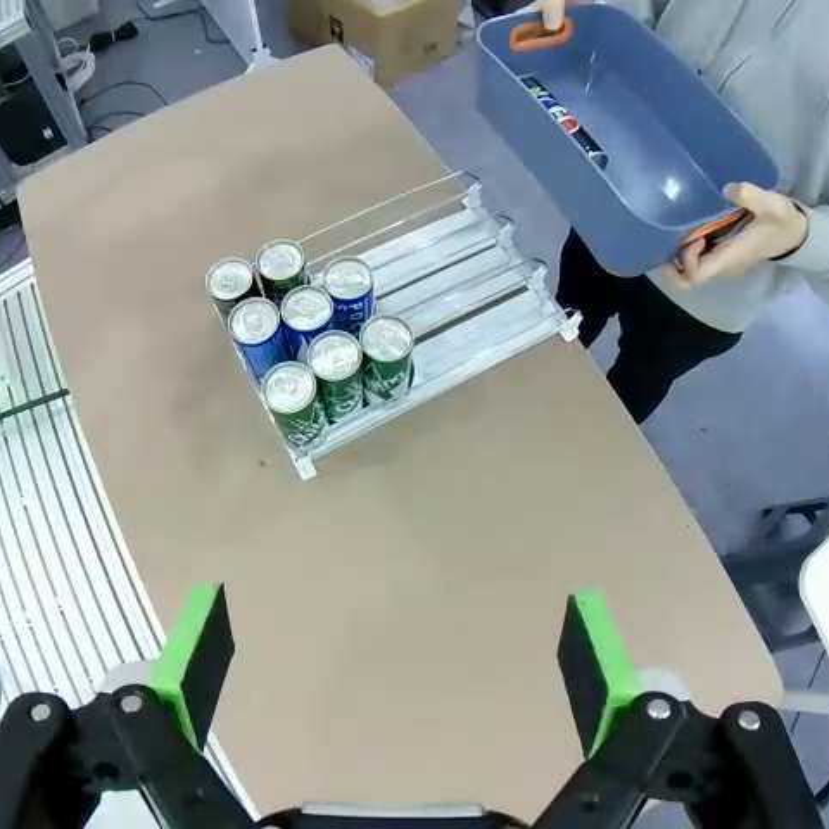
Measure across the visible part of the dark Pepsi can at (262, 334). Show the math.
Actual span ≈ 4.4 cm
Opposite edges: (239, 347), (279, 326)
Span in the image = √((279 − 239)² + (347 − 326)²) = 45 px
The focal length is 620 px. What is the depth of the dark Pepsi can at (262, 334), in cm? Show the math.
Depth = focal length × actual span / span in the image = 620 × 4.4 / 45 = 60.6 cm
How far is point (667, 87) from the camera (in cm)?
52.6
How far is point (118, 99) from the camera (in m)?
2.063
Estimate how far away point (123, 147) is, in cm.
85.4
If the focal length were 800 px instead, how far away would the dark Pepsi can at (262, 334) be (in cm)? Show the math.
Depth = focal length × actual span / span in the image = 800 × 4.4 / 45 = 78.2 cm
